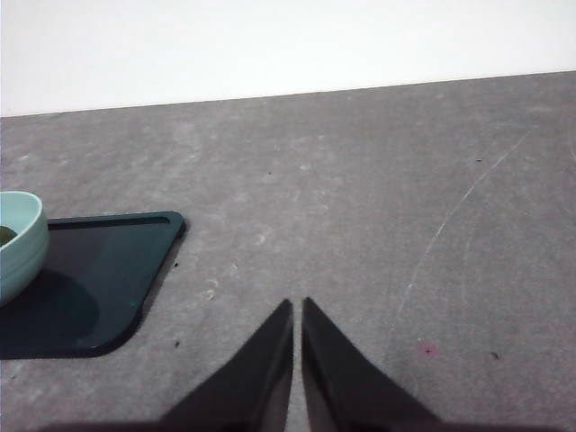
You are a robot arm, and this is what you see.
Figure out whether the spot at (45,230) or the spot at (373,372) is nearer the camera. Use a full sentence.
Of the spot at (373,372) and the spot at (45,230), the lower depth value goes to the spot at (373,372).
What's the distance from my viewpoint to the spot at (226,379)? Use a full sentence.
The spot at (226,379) lies at roughly 7.9 cm from the camera.
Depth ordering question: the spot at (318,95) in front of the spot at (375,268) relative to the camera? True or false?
false
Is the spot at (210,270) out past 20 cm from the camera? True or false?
true
